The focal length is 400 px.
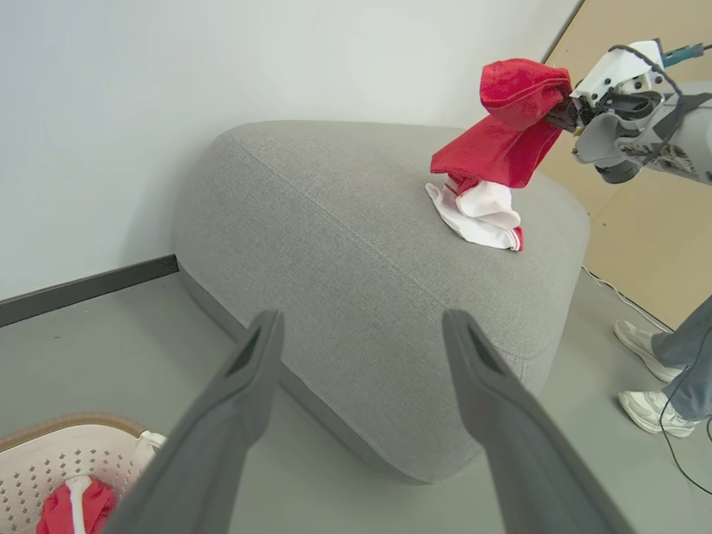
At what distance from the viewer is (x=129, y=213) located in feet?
1.962

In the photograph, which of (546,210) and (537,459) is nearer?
(537,459)

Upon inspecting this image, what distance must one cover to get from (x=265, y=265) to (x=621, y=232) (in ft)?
5.153

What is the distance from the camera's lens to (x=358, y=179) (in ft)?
1.767

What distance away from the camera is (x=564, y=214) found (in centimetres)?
87.2

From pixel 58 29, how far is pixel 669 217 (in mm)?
1814

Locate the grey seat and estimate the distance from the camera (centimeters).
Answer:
(356, 228), 48.2 centimeters

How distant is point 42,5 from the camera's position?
35.6cm

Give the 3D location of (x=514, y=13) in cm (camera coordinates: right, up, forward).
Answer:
(43.2, 69.5, 106.8)

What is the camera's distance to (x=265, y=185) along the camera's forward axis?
51.7 centimetres

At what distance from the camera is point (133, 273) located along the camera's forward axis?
0.683 m

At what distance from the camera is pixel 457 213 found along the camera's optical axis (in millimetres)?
541

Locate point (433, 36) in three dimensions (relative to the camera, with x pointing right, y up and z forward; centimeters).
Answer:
(16.8, 50.0, 85.8)

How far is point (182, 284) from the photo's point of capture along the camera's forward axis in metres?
0.742

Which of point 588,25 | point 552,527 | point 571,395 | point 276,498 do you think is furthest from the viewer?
point 588,25

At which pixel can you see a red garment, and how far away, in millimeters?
[503, 137], 490 millimeters

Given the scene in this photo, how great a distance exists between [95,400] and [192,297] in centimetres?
23.5

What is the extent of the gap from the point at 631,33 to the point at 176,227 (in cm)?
166.1

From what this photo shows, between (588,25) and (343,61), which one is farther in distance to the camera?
(588,25)
